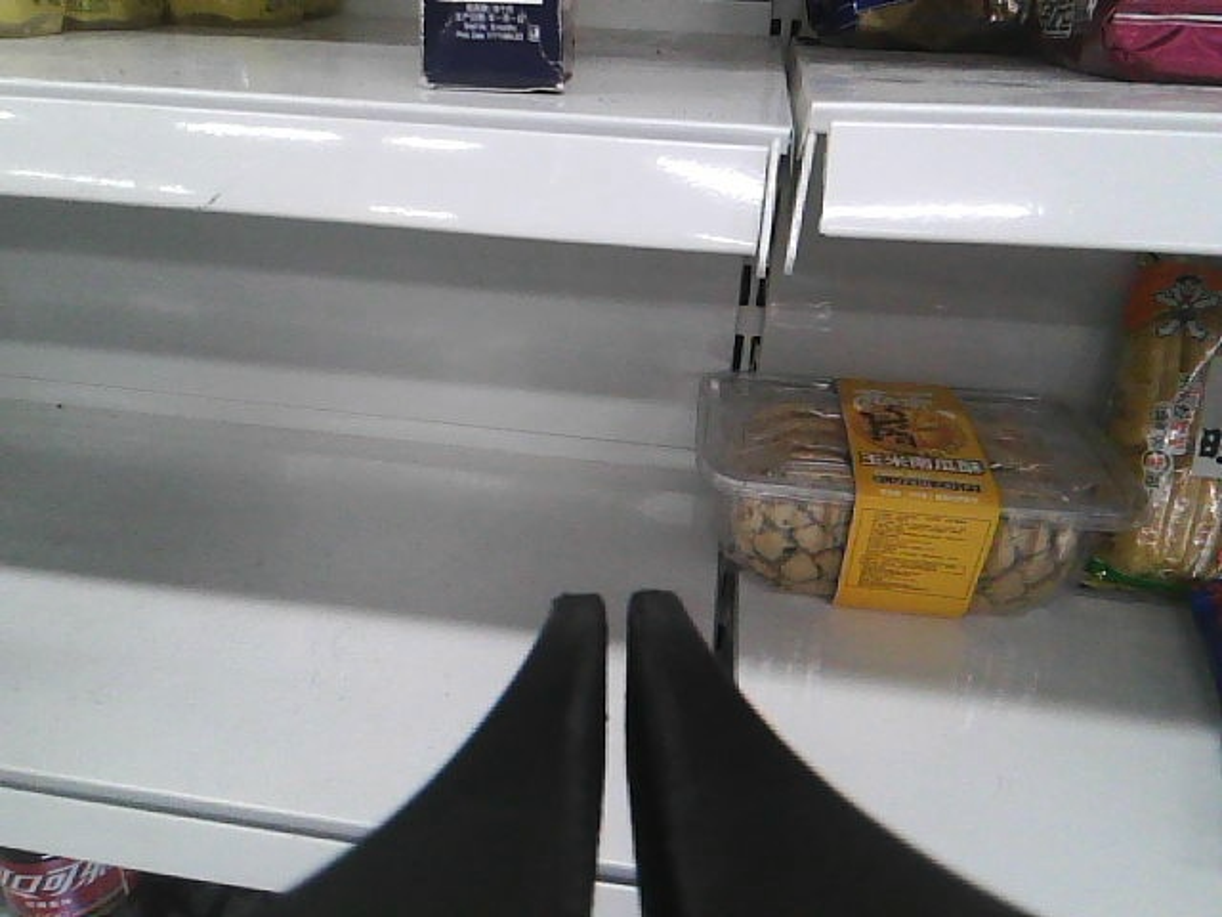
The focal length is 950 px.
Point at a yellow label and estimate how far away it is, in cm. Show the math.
Location: (909, 493)
Opposite edges: (856, 497), (999, 500)
Size in the image = √((999 - 856)² + (500 - 497)²) = 143 px
Physical size ≈ 7.3 cm
Distance from the camera = focal length · physical size / size in the image = 950 · 7.3 / 143 = 48.5 cm
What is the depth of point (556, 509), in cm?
64.9
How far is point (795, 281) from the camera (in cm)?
62.4
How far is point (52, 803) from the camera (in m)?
0.428
